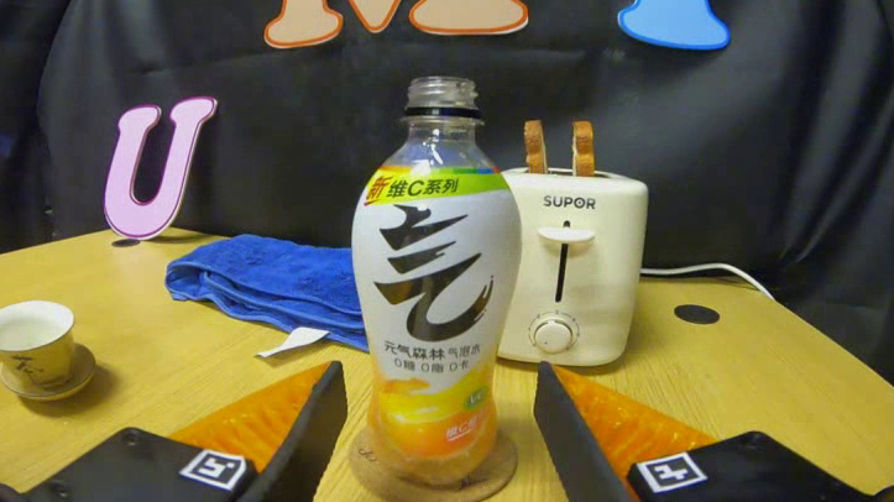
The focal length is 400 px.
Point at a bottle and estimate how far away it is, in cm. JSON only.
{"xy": [435, 221], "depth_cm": 12.3}
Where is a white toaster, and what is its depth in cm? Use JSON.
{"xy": [584, 212], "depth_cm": 25.9}
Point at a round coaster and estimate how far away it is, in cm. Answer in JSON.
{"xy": [485, 481], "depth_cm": 16.0}
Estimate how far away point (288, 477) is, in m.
0.070
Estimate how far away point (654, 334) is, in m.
0.329
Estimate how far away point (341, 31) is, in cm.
58.9
